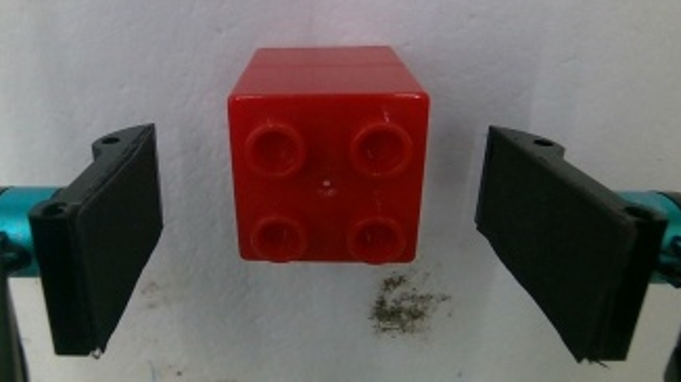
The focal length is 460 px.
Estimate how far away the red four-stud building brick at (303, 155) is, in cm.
7.2
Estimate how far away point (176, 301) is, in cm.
13.7
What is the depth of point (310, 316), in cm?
13.6
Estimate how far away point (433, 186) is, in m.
0.117
